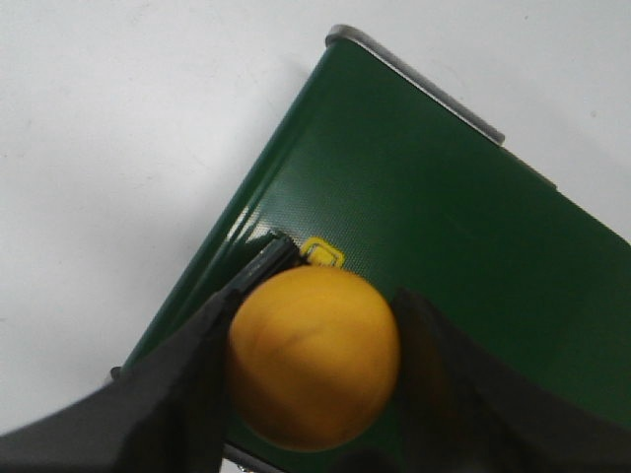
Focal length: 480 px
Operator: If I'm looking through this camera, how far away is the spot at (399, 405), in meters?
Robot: Close to 0.117 m.
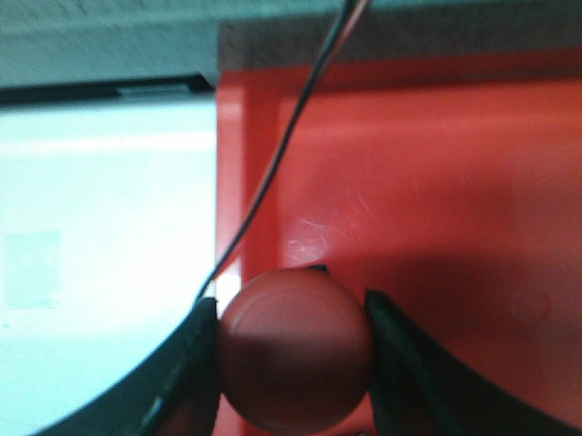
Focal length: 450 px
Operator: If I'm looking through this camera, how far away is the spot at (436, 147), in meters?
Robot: Close to 0.217 m.
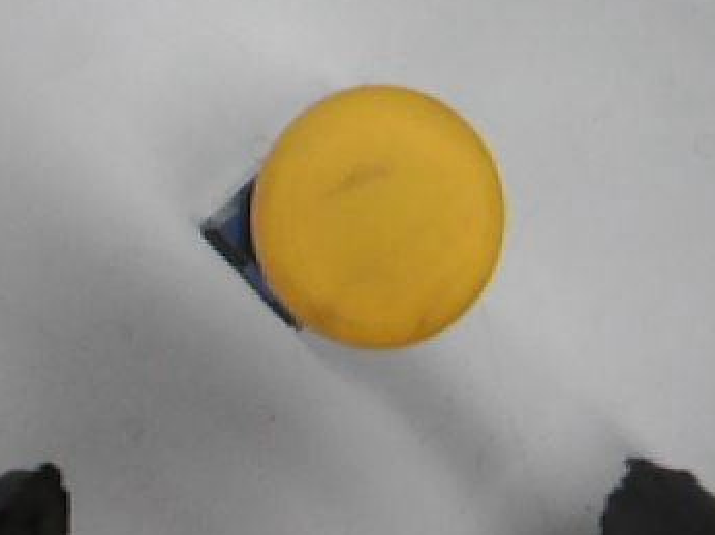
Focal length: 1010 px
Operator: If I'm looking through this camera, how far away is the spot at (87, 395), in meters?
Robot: Close to 0.213 m.
